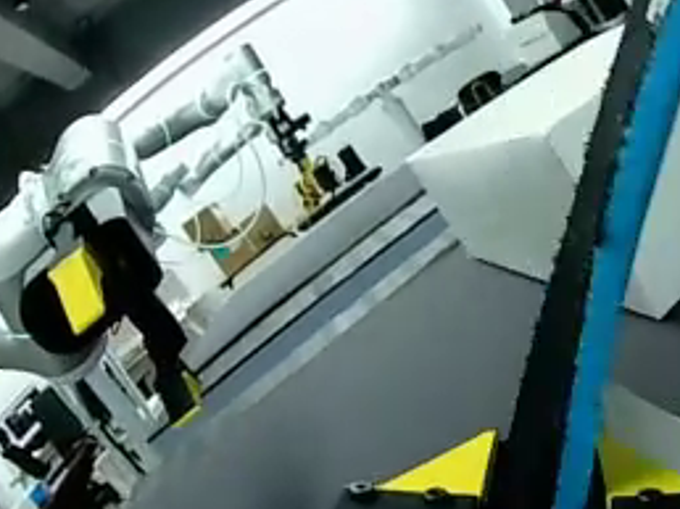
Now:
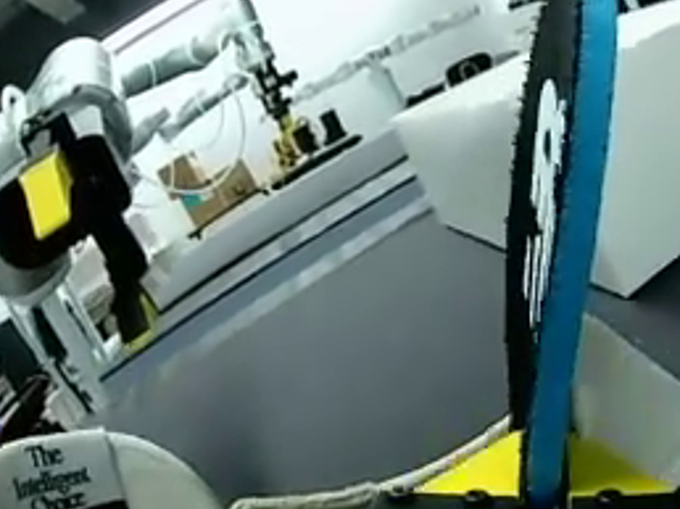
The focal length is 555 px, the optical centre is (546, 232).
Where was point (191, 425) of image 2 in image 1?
[243, 480]
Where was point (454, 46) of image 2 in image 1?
[463, 67]
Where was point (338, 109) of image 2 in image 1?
[355, 144]
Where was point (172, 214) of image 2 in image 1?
[202, 268]
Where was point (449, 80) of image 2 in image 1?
[462, 102]
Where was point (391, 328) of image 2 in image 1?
[430, 368]
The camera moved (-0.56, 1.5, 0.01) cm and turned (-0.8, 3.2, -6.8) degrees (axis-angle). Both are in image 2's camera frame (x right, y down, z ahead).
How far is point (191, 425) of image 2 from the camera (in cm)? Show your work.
In image 1: (243, 480)
Lens distortion: too large to triangulate
Depth by eye ≈ 45.6 cm
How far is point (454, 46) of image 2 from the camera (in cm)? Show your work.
In image 1: (463, 67)
Lens distortion: too large to triangulate
Depth by eye ≈ 429.5 cm
